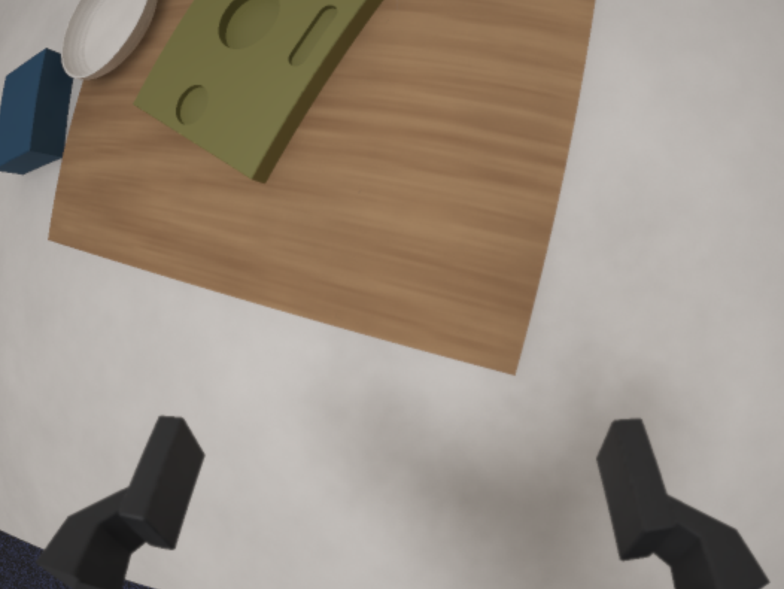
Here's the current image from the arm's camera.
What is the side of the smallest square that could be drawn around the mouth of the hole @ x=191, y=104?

0.02 m

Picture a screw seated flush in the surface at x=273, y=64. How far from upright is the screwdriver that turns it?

0°

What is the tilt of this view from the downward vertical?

16°

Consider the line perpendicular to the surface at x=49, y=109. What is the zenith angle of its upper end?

90°

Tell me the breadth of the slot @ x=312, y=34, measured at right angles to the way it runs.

0.01 m

